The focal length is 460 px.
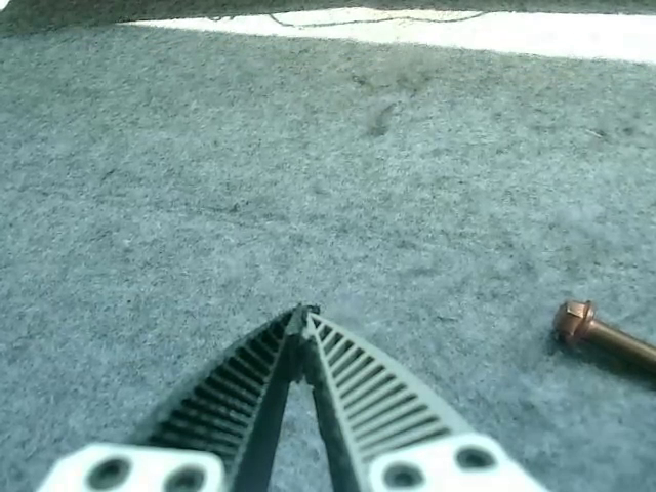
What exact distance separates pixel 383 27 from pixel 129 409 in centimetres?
28.4

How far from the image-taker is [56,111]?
0.33 meters

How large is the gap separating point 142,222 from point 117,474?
8.18 inches

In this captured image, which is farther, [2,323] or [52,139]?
[52,139]

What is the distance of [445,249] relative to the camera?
0.22 meters

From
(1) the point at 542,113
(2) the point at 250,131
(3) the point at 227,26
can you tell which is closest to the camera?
(1) the point at 542,113

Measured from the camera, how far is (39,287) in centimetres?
24.5

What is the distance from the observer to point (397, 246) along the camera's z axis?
227 millimetres

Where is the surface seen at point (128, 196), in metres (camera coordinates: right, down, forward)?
(-0.117, -0.029, 0.271)

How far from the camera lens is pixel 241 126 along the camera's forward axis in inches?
11.41

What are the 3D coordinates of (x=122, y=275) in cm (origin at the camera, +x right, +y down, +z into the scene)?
(-10.8, 1.6, 24.2)

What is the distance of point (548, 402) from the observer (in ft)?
0.59

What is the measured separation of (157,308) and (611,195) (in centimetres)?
23.0

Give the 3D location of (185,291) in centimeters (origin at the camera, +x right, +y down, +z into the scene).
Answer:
(-7.2, 2.3, 23.1)

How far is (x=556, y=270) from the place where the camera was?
209 mm

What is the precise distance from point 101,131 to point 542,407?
11.76 inches

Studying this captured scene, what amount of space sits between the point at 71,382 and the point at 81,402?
0.039 ft

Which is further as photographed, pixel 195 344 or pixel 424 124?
pixel 424 124

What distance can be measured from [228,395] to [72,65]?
35.6cm

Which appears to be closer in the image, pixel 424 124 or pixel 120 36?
pixel 424 124

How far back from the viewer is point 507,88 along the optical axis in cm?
27.5

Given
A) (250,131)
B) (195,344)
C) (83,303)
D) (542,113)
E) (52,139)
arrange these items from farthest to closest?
(52,139)
(250,131)
(542,113)
(83,303)
(195,344)

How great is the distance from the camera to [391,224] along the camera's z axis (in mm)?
235
